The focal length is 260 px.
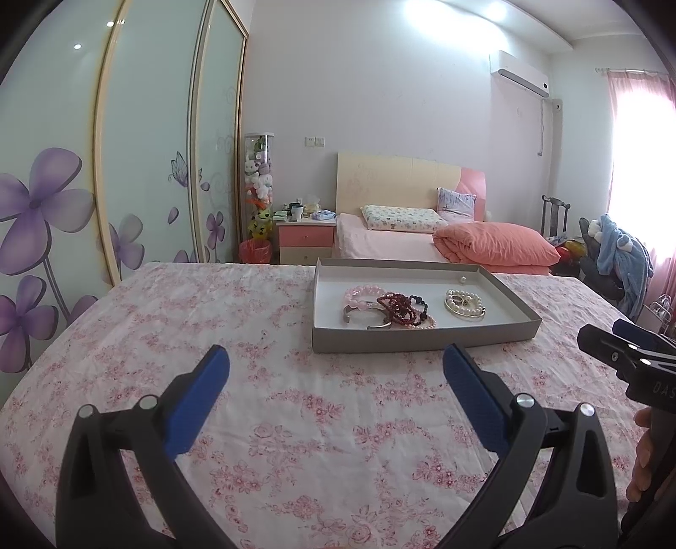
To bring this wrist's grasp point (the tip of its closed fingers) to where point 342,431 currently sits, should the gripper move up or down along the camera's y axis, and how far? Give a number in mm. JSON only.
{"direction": "down", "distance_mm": 98}

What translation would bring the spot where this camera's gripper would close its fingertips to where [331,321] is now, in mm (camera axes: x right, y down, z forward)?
(-7, 26, 211)

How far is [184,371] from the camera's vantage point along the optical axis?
0.759 feet

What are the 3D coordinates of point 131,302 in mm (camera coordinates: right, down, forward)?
(-349, 46, 338)

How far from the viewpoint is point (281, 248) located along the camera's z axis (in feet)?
6.799

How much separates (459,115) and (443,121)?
209mm

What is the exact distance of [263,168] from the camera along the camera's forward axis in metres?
1.944

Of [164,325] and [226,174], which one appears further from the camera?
[226,174]

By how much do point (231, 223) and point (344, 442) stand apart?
2.198 m

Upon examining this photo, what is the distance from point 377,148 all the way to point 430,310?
2.124 meters

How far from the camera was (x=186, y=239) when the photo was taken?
1.339m

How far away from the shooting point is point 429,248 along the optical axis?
1.617 meters

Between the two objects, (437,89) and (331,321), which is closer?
(331,321)

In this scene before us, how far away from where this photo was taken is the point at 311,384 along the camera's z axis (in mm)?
241

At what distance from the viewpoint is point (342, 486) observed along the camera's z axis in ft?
0.471

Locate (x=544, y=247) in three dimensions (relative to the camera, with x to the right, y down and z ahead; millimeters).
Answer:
(1224, -166, 1164)

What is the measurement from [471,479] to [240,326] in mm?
312

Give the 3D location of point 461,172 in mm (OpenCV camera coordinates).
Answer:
(1202, -1000, 2166)

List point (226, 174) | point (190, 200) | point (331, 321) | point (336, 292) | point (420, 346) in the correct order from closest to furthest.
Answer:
point (420, 346) < point (331, 321) < point (336, 292) < point (190, 200) < point (226, 174)

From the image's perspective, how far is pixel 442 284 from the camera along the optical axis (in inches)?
18.09

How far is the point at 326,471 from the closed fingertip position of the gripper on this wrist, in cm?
11.6

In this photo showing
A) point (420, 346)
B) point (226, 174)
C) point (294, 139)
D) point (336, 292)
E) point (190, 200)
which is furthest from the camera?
point (294, 139)

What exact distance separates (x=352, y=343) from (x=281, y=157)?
2198 mm

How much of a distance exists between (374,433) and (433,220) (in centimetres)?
198.2

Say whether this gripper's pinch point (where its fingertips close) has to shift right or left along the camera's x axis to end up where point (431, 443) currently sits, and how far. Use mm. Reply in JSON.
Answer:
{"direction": "right", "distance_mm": 80}

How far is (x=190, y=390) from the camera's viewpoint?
0.069m

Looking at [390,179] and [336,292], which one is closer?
[336,292]
